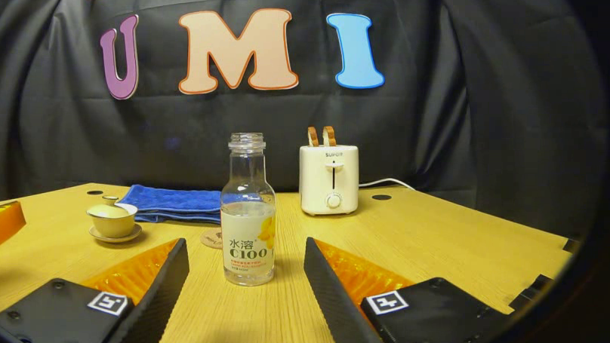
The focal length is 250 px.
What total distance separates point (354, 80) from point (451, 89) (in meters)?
0.38

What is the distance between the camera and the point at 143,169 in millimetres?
669

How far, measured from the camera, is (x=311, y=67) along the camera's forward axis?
2.141ft

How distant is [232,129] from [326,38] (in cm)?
44.3

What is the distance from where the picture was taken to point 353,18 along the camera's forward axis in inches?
25.06

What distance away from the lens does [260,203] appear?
0.778ft

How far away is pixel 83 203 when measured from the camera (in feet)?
1.35

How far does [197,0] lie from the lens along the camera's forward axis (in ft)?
1.80

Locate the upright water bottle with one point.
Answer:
[248,211]

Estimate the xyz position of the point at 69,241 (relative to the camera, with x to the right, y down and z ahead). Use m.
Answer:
(-0.360, 0.156, 0.232)

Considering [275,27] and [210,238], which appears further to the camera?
[275,27]

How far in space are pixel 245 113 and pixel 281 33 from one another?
308 mm

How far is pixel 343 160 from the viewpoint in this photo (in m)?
0.49

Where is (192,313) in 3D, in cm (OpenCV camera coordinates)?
(-9.6, 16.7, 18.1)

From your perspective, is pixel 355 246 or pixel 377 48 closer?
pixel 355 246

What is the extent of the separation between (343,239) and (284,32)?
2.143ft

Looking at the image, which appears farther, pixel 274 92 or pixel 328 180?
pixel 274 92

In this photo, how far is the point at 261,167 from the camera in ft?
0.81
